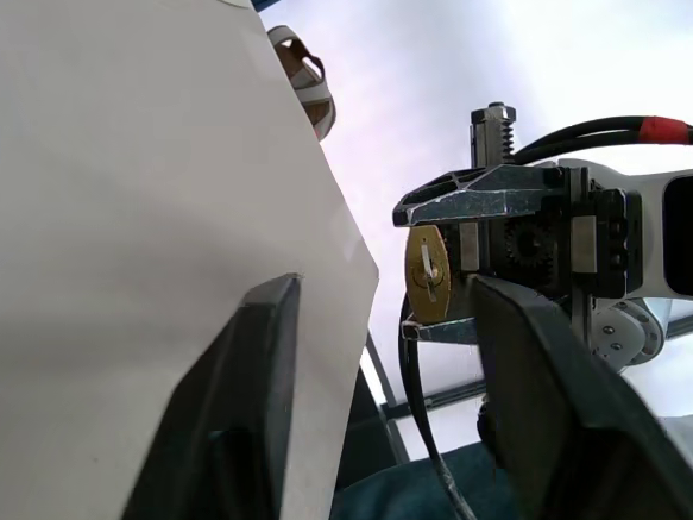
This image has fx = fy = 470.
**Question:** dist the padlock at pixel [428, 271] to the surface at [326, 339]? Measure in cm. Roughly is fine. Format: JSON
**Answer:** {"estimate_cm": 29}

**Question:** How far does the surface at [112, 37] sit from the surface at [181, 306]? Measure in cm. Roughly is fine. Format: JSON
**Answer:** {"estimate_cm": 17}

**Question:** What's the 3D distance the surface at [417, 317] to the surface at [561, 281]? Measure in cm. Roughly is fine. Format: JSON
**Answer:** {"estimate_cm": 6}

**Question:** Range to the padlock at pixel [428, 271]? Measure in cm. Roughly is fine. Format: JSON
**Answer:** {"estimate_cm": 12}

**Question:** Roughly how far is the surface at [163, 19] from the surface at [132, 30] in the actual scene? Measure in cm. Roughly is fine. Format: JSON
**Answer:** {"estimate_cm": 6}

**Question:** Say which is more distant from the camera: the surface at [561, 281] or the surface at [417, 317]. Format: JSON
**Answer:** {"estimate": "surface at [561, 281]"}

